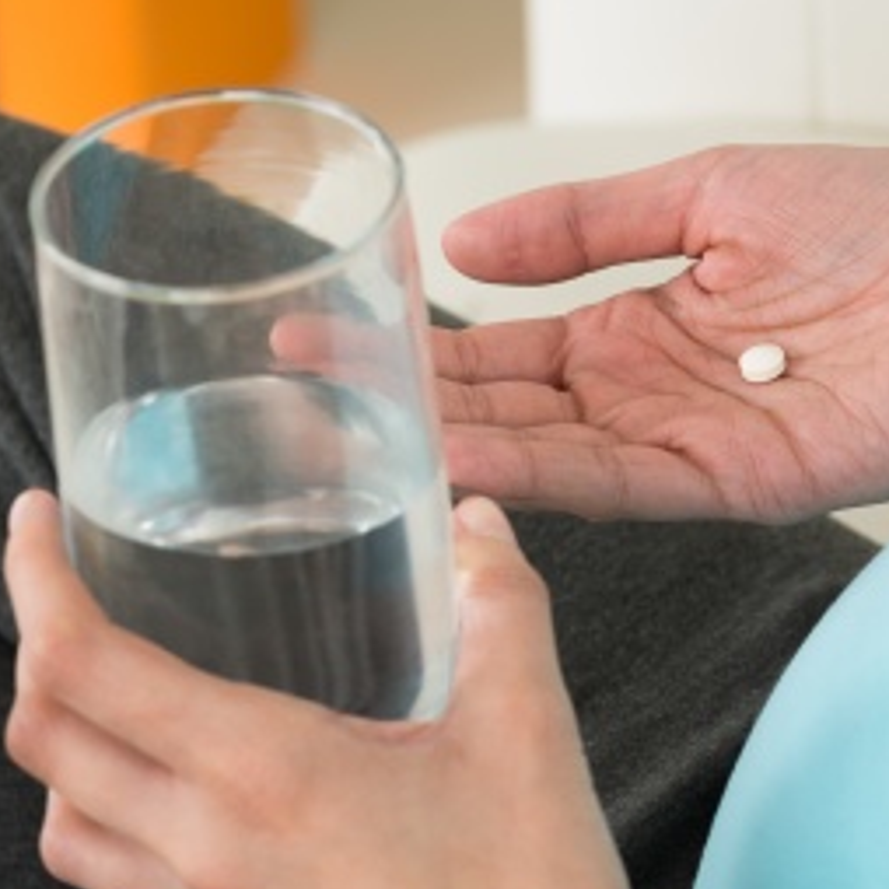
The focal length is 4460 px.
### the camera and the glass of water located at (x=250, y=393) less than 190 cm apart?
yes

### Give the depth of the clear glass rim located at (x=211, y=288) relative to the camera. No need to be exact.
79 cm

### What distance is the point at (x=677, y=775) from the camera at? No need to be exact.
108 cm

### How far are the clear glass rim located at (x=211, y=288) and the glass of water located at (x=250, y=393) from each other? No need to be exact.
3 cm

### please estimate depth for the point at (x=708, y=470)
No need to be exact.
110 cm

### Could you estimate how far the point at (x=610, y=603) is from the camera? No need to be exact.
116 cm

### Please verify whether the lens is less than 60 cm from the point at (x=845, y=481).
no

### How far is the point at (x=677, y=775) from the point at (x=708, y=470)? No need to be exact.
8 cm

